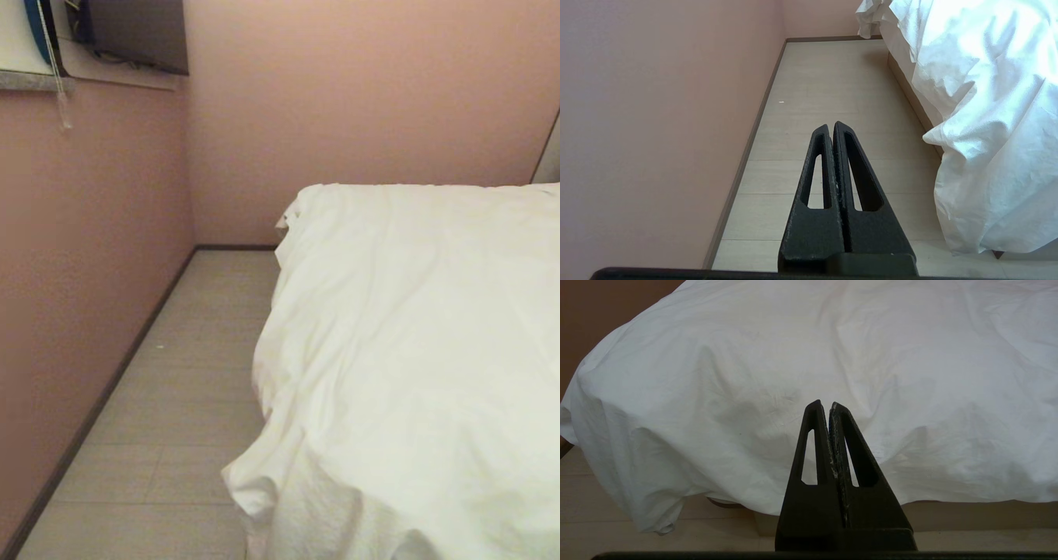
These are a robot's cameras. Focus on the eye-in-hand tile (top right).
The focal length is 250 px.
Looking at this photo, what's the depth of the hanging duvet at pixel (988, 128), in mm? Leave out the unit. 419
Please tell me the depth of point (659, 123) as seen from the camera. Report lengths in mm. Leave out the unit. 553
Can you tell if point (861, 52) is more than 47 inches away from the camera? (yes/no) yes
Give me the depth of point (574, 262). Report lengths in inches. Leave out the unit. 14.4
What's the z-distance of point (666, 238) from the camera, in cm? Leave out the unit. 57.4
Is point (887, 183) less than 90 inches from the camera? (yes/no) yes
